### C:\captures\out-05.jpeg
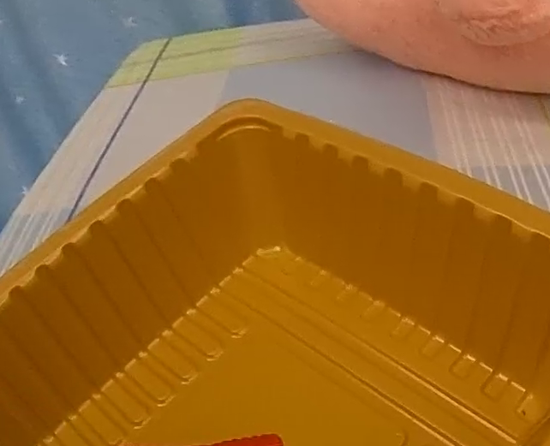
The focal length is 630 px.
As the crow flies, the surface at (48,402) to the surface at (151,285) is 69 millimetres.
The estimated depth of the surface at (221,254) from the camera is 303 millimetres.
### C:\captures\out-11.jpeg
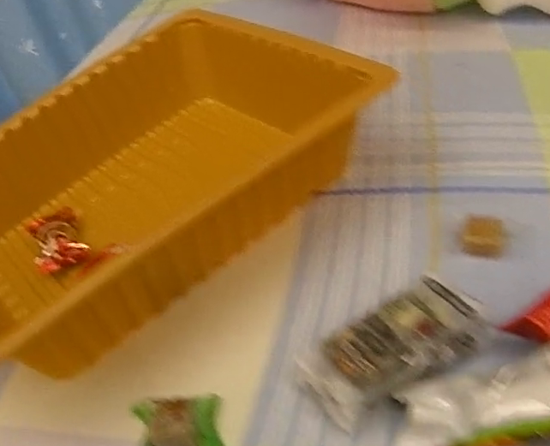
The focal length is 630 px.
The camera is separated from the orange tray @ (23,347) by 257 millimetres.
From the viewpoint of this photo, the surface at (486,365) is 273 millimetres away.
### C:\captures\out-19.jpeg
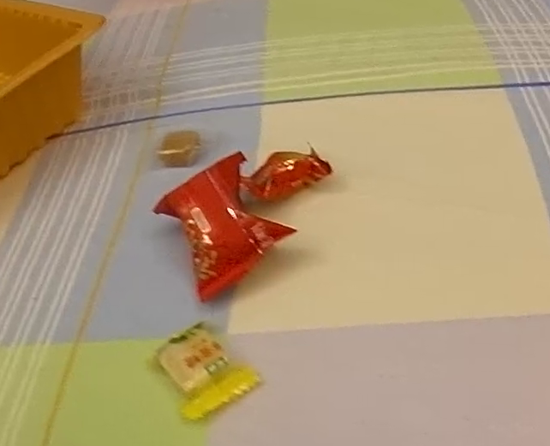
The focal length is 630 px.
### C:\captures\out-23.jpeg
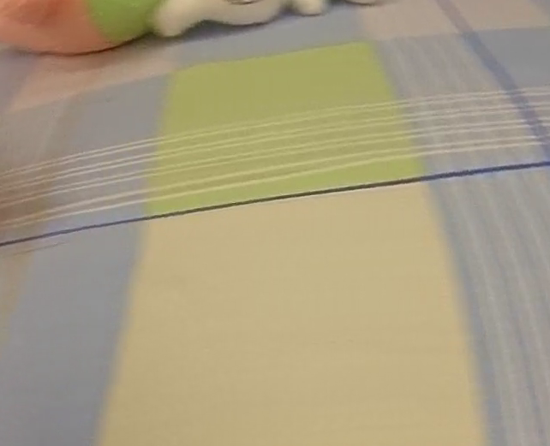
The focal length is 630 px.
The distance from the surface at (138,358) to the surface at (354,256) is 105 millimetres.
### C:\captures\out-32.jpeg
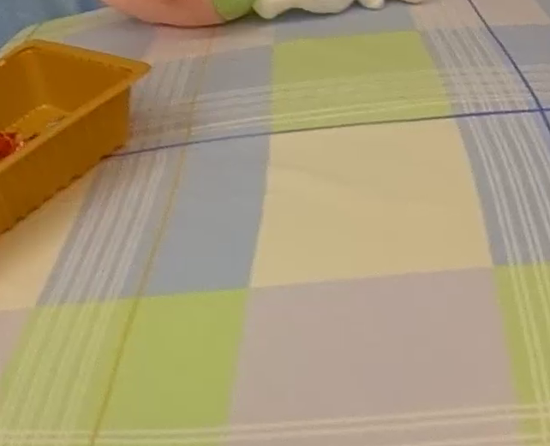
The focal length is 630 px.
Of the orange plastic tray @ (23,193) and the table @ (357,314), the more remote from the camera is the orange plastic tray.
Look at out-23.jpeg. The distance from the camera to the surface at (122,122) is 428 millimetres.
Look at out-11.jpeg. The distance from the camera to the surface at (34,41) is 911 millimetres.
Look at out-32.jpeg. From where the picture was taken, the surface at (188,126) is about 548 millimetres away.
